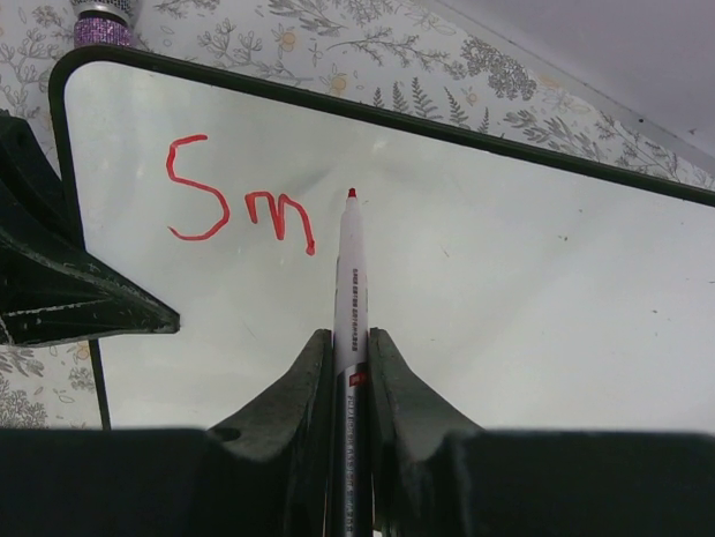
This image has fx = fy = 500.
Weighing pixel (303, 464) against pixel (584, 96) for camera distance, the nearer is pixel (303, 464).
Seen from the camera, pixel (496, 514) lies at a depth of 0.030 m.
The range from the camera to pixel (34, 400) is 0.372 m.
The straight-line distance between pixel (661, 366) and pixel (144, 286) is 0.289 m.
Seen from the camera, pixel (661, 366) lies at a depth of 0.285 m.
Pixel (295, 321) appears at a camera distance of 0.264 m.
